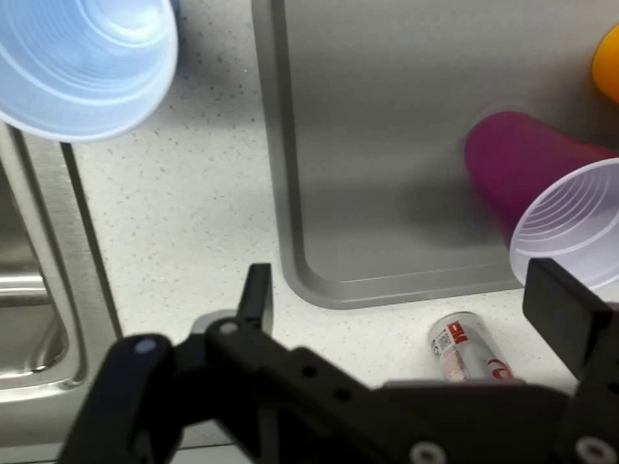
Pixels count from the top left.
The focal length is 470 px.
Query: point (377, 264) further than 26 in from cam
Result: Nope.
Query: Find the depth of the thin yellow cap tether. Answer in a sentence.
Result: I don't see any thin yellow cap tether in this image.
Query: The purple cup or point (351, 426): which one is nearer the camera? Answer in a sentence.
Result: Of the two, the purple cup and point (351, 426), the one nearest the camera is point (351, 426).
